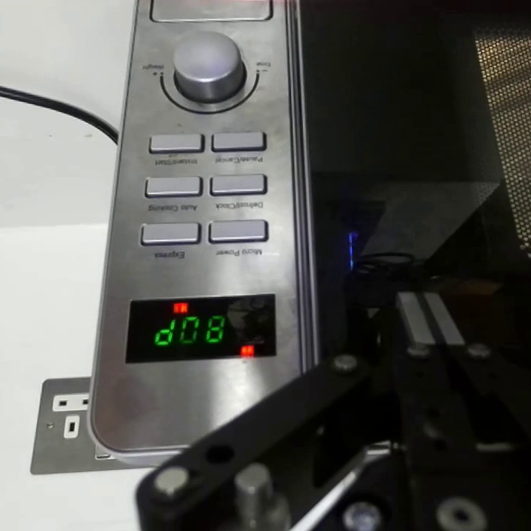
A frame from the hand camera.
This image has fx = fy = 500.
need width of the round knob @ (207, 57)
about 0.031 meters
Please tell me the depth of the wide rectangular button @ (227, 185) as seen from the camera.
about 0.212 meters
